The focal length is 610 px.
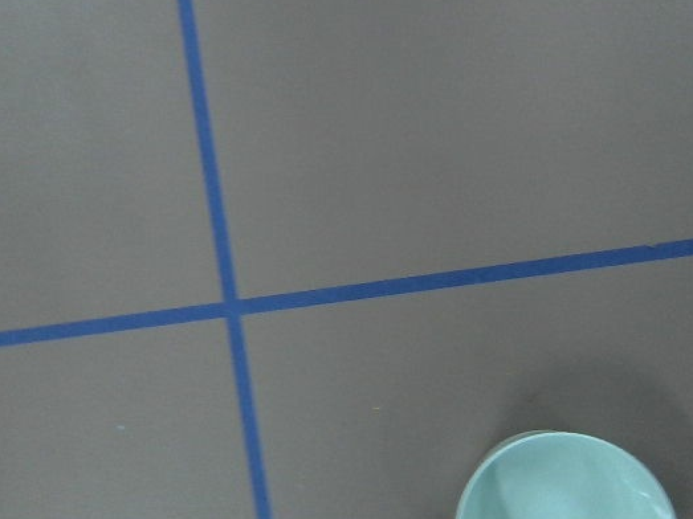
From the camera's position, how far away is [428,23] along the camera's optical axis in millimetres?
406

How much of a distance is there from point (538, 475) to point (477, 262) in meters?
0.140

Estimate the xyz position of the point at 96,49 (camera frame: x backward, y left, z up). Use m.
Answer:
(-0.431, 0.176, 0.148)

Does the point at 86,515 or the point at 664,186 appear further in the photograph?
the point at 86,515

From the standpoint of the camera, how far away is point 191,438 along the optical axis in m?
0.425

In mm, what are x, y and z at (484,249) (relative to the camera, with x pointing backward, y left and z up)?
(-403, -91, 7)

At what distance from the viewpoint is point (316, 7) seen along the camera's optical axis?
414mm

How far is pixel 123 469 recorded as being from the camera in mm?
431

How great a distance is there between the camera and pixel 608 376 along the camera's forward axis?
39.5 cm

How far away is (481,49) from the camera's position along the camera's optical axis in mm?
402

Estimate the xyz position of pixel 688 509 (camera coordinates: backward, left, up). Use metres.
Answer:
(-0.390, -0.217, -0.159)

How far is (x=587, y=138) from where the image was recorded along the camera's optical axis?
15.57 inches

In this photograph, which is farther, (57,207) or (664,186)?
(57,207)

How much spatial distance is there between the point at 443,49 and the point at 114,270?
10.65 inches

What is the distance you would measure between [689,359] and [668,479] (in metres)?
0.078

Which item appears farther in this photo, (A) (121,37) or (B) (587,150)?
(A) (121,37)

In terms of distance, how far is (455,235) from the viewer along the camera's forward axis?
1.327ft

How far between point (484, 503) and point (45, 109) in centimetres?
40.1

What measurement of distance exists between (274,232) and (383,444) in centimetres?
15.9

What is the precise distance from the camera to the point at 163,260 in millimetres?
426

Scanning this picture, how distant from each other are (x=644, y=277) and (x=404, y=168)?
0.556 ft
